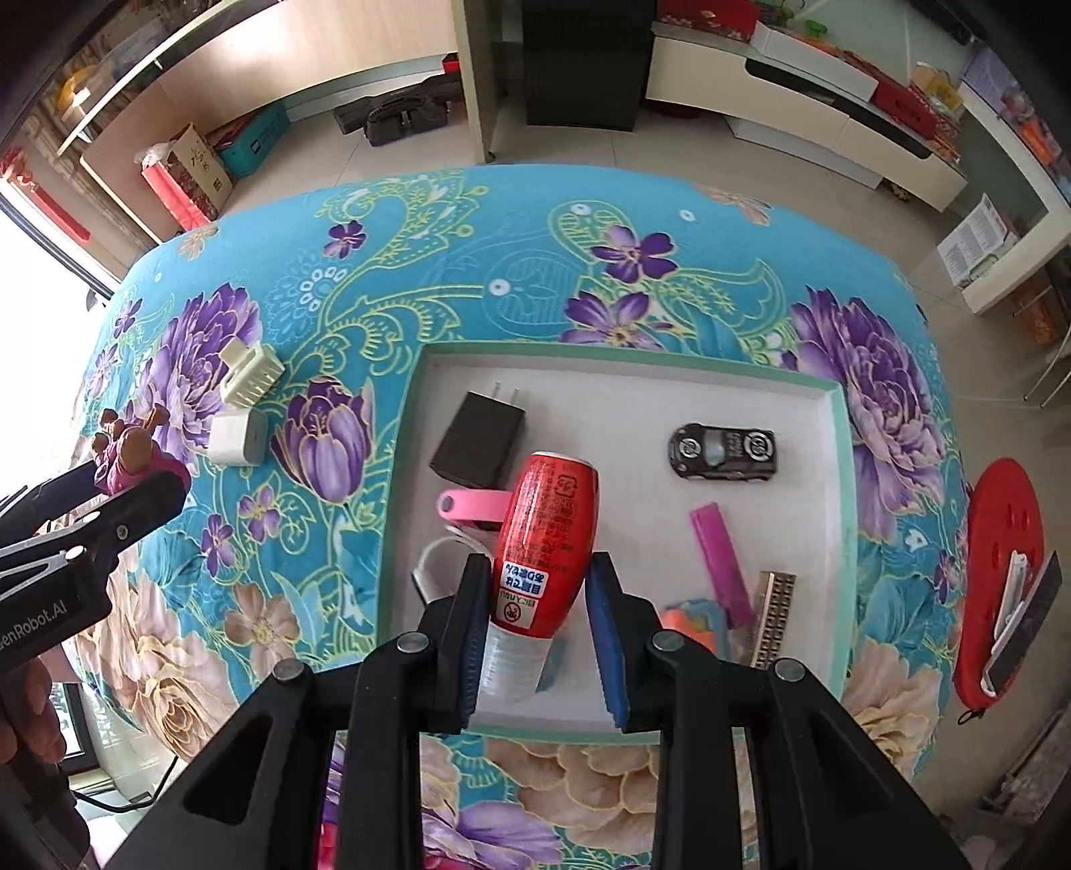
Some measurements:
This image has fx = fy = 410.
Planning a pinch grasp: is the small barrel-shaped red bottle narrower than the 14 millimeters finger gap?
no
